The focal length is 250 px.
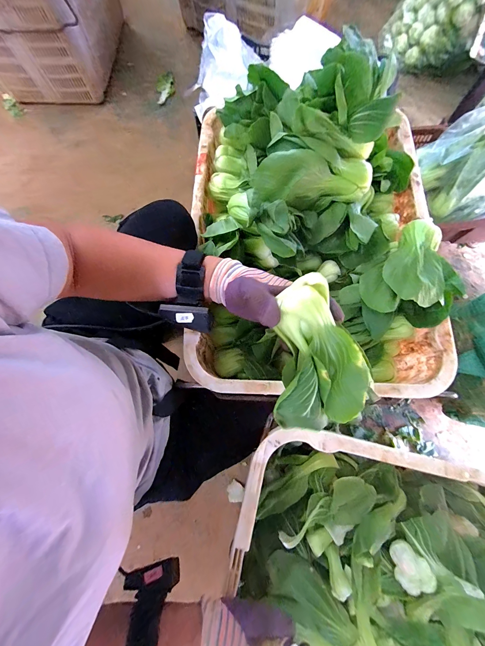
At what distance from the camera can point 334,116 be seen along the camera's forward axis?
0.417 meters

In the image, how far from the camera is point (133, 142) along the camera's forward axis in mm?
1064

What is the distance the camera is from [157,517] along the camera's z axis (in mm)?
705

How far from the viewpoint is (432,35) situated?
0.974 meters

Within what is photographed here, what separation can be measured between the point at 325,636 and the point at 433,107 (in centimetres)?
172.3

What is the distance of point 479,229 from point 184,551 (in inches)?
46.77

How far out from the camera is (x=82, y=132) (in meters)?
1.082

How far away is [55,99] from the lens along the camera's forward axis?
3.511 feet

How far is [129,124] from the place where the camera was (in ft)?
3.536

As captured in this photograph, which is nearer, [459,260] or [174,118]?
[459,260]

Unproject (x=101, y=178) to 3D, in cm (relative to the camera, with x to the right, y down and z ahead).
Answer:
(-57.1, -58.8, 103.3)

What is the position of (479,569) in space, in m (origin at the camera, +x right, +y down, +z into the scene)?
(0.364, 0.379, 0.391)

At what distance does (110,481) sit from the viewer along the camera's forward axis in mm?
222

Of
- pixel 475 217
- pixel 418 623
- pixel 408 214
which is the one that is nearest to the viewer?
pixel 418 623

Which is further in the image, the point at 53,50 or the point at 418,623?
the point at 53,50

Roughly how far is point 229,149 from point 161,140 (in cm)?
66.2

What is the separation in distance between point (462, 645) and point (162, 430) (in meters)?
0.529

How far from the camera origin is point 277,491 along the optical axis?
0.464 metres

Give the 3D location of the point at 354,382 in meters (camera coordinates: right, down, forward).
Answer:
(0.109, 0.058, 0.248)

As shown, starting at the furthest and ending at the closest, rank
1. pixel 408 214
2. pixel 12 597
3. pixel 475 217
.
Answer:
pixel 475 217 → pixel 408 214 → pixel 12 597

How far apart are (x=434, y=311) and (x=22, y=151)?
153.1 cm

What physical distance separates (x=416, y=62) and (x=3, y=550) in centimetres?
174.2

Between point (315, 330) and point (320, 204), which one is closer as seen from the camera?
point (315, 330)
